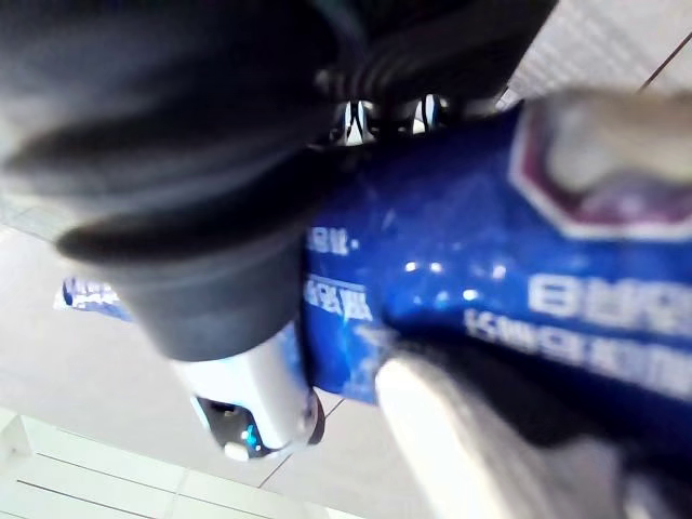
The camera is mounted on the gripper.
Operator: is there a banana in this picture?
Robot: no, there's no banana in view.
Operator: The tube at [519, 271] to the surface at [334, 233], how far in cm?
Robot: Around 4.3 centimetres
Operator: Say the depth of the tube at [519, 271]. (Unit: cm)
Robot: Around 6.2 centimetres
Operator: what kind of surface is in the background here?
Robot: it's a pale, tiled-looking surface with thin dark lines running across it.
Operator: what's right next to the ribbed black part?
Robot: a big shiny package with white writing
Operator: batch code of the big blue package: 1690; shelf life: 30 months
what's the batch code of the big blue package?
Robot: the batch code is 1690.
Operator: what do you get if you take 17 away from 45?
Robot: 28
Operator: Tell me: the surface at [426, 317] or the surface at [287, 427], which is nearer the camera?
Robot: The surface at [426, 317]
